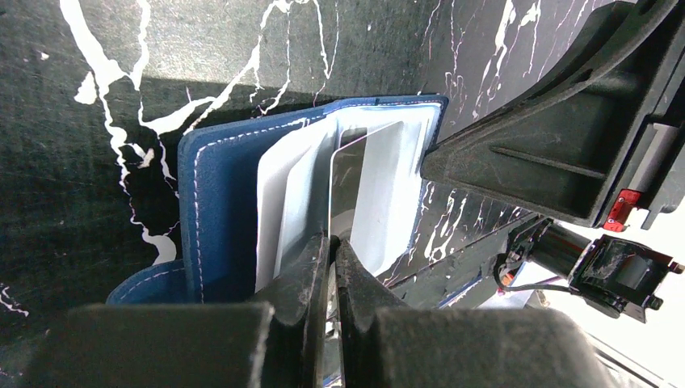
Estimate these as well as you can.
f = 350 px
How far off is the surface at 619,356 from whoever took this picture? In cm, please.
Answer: Its depth is about 65 cm.
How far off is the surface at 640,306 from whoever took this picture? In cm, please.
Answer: Its depth is about 37 cm.
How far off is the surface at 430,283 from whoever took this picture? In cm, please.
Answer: Its depth is about 31 cm.
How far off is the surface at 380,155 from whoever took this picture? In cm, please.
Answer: Its depth is about 16 cm.
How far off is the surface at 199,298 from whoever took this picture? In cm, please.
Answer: Its depth is about 11 cm.
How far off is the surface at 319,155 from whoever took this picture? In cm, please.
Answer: Its depth is about 13 cm.
